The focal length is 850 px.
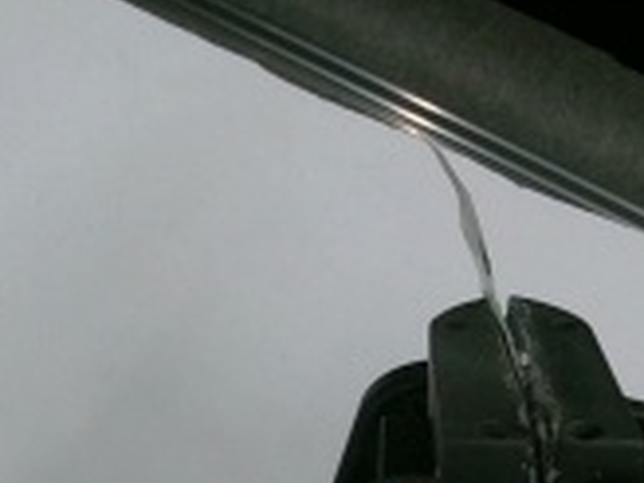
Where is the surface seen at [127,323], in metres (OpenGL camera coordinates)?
(-0.072, -0.032, -0.331)

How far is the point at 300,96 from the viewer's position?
42.2 cm

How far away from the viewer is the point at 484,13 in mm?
1701

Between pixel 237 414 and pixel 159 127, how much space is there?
146 mm

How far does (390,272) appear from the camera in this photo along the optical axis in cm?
36.4

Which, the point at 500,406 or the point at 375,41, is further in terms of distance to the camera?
the point at 375,41

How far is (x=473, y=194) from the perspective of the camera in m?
0.40

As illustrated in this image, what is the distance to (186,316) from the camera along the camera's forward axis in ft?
1.10

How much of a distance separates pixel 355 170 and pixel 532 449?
1.049 feet

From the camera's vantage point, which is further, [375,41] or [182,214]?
[375,41]

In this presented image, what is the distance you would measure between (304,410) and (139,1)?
1324mm

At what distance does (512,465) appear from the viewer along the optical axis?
0.267 feet

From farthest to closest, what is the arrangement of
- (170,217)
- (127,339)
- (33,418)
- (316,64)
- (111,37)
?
1. (316,64)
2. (111,37)
3. (170,217)
4. (127,339)
5. (33,418)

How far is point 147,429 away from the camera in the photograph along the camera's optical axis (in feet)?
1.00

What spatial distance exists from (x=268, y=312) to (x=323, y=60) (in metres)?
1.22

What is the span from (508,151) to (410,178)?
1.09m

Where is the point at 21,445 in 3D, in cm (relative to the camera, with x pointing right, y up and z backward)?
(-10.0, -6.9, -29.5)

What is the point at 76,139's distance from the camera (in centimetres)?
38.4

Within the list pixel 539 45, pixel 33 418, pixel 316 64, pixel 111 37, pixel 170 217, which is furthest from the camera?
pixel 539 45

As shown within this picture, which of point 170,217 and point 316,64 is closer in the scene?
point 170,217

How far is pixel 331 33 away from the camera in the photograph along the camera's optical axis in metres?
1.58

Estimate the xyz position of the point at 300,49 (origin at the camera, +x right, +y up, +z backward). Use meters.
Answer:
(-0.032, 0.331, -1.522)

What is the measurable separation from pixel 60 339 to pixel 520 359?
247 mm
